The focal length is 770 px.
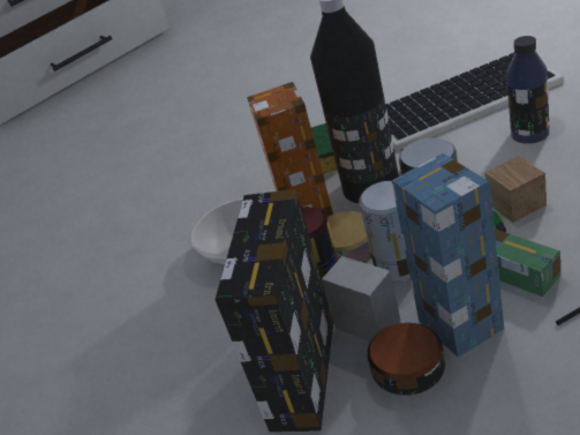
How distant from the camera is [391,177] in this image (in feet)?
3.764

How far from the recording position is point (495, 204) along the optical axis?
3.537 feet

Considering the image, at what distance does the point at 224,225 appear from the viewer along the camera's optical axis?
117.5cm

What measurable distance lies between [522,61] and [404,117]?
0.237 meters

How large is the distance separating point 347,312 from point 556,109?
0.541 meters

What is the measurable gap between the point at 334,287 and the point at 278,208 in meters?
0.140

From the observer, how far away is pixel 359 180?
3.725ft

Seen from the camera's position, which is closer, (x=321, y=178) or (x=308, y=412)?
(x=308, y=412)

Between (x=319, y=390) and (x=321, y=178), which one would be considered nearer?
(x=319, y=390)

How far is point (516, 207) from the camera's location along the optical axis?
1041 millimetres

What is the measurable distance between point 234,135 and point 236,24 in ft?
1.636

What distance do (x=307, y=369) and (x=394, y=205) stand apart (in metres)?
0.238

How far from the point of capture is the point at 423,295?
0.899 metres

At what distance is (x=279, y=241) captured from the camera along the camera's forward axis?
2.598ft

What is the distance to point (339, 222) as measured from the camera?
1086mm

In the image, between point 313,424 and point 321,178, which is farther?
point 321,178

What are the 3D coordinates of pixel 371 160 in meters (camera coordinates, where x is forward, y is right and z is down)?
(1.113, 0.117, -0.081)

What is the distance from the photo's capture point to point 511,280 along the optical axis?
0.960 m

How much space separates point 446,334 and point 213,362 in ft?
0.964

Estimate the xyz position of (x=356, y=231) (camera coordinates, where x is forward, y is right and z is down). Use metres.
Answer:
(1.061, 0.091, 0.019)

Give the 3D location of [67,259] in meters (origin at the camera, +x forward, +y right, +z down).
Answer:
(1.233, -0.360, 0.067)
